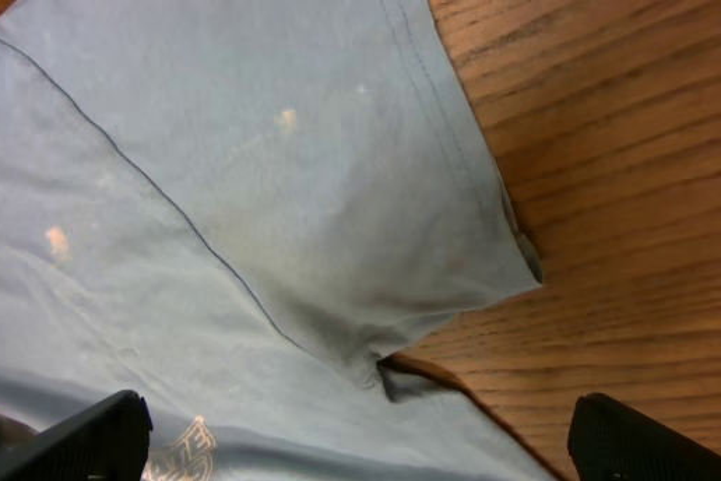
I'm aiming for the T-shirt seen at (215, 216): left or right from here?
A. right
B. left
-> B. left
